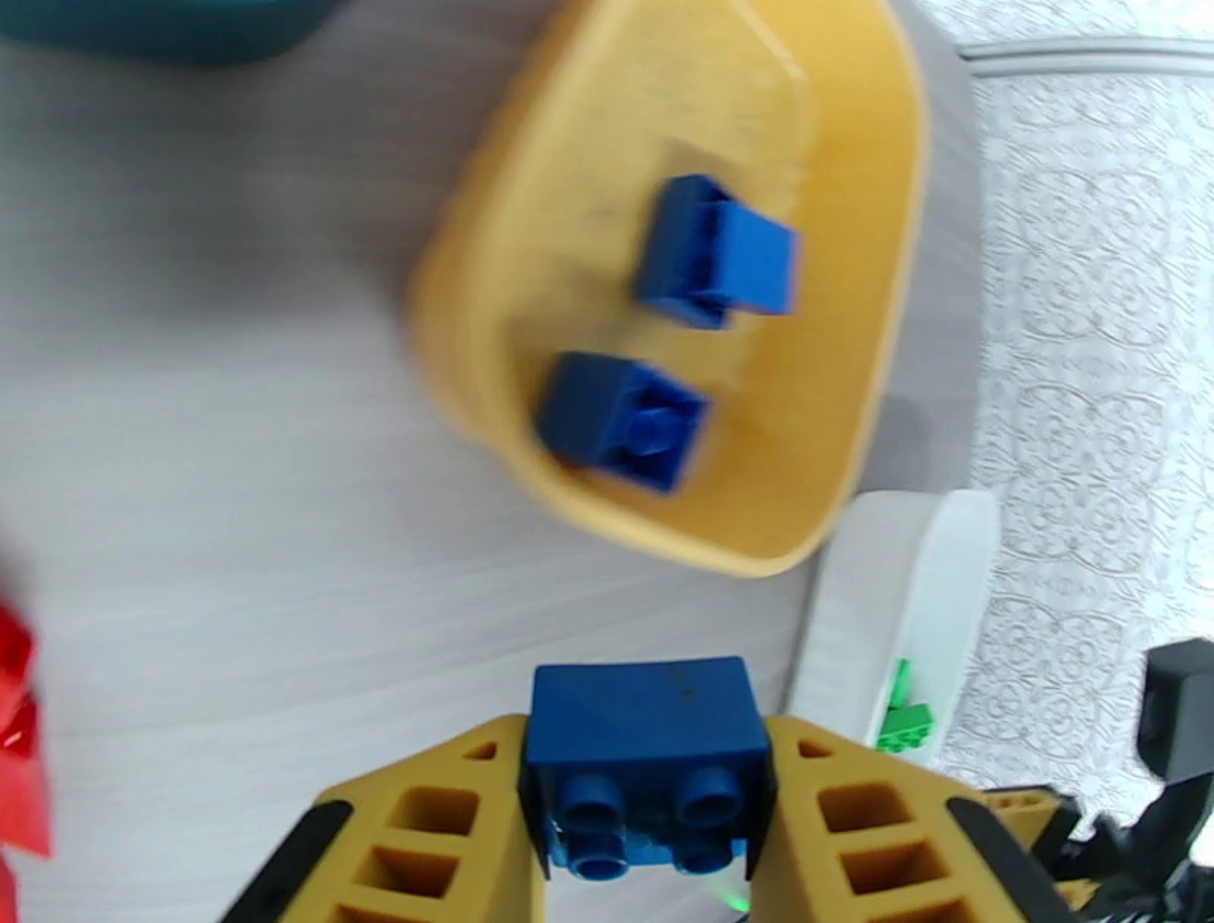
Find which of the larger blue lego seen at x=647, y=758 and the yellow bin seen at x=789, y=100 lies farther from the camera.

I'd go with the yellow bin.

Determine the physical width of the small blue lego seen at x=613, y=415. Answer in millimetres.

31 millimetres

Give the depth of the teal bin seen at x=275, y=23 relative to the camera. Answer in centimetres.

Its depth is about 10.2 centimetres.

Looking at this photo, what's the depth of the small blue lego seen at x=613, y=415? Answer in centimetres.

The small blue lego seen at x=613, y=415 sits about 17.6 centimetres away.

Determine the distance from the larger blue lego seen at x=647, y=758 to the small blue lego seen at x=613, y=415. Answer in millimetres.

Straight line: 116 millimetres.

